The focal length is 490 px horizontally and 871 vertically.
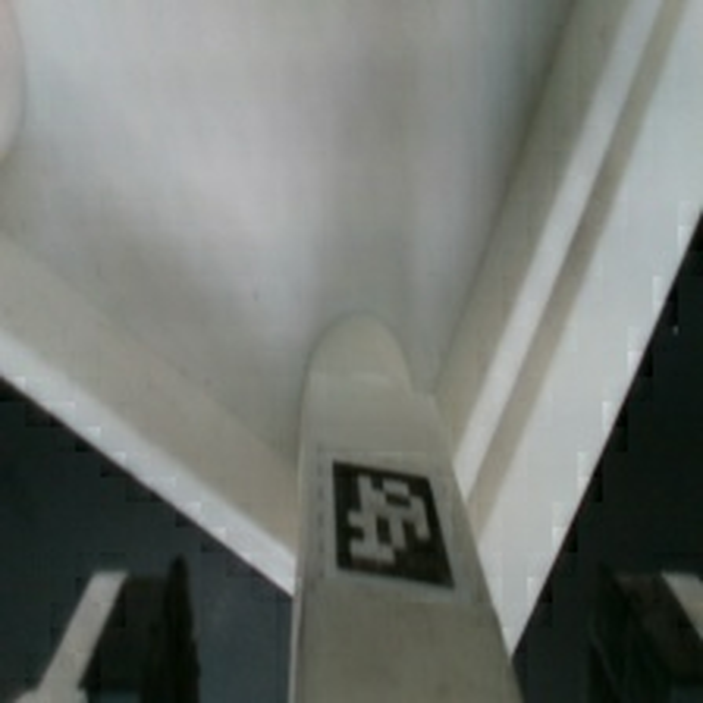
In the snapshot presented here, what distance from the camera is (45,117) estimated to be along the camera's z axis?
0.123 m

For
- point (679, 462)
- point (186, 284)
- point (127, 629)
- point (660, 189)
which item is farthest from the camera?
point (679, 462)

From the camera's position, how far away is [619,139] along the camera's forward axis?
112 millimetres

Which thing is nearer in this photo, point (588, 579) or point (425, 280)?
point (425, 280)

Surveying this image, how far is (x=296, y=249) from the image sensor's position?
136mm

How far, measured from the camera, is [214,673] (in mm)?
167

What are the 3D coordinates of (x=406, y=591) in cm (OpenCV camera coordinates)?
(0.8, 2.1, 7.7)

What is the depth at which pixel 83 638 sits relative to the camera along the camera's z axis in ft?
0.233

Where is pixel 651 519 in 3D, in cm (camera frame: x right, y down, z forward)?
(9.8, 3.2, 16.5)

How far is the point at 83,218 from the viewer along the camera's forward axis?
0.423 ft

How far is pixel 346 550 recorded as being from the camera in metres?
0.081

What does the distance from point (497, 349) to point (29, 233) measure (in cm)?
12.0

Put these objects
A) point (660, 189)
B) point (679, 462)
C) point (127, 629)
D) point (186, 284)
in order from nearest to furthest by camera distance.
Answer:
point (127, 629) → point (660, 189) → point (186, 284) → point (679, 462)

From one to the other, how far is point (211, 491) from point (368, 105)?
6.8 centimetres

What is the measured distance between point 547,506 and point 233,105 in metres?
0.100

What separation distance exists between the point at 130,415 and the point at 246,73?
0.055 meters

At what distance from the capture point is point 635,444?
0.521 feet

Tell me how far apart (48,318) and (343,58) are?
0.264ft

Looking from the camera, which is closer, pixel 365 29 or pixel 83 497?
pixel 365 29

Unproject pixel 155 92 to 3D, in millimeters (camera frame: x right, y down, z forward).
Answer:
(-50, -35, 124)

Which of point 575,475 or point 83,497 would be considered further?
point 83,497

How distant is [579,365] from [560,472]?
0.017 meters

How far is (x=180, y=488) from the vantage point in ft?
0.388
